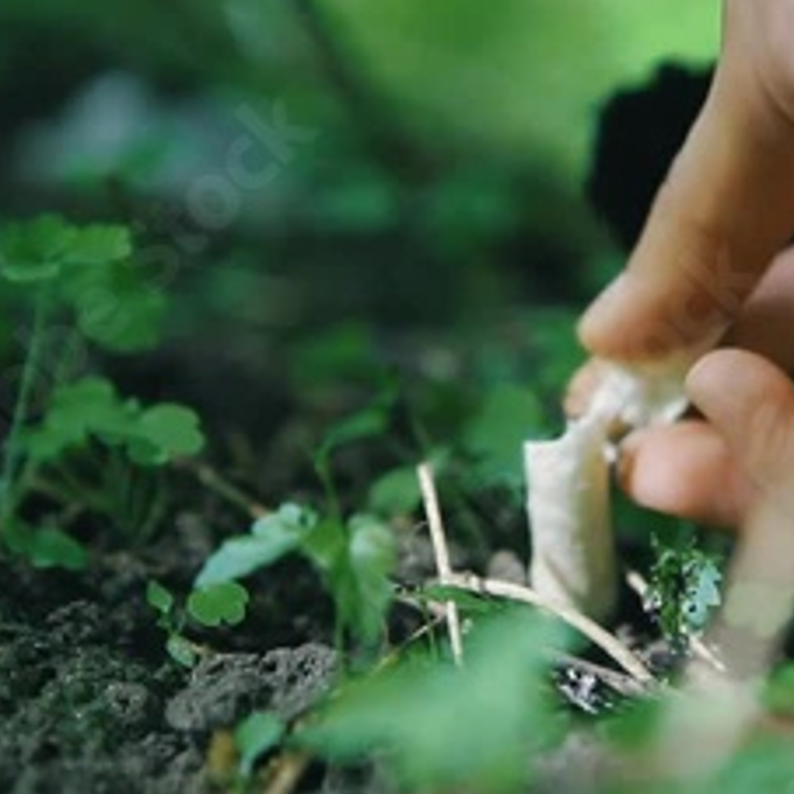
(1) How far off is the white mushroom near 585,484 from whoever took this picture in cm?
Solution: 53.5
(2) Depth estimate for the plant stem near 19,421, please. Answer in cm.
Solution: 54.6
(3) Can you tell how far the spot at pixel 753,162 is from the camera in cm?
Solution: 50.7
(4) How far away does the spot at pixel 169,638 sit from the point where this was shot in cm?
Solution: 51.3
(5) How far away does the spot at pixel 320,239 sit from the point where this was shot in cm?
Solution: 79.3
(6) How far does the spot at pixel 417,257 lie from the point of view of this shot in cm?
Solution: 78.2
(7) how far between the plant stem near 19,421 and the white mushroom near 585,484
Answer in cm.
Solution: 10.2
